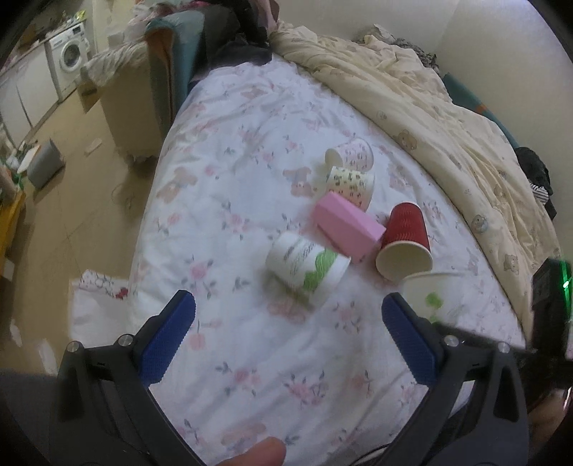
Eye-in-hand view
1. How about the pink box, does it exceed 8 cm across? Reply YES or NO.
NO
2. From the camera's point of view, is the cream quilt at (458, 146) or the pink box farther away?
the cream quilt
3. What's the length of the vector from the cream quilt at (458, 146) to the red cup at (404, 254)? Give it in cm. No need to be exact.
54 cm
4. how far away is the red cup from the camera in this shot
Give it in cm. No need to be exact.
27 cm
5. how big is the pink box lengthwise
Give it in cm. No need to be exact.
10 cm
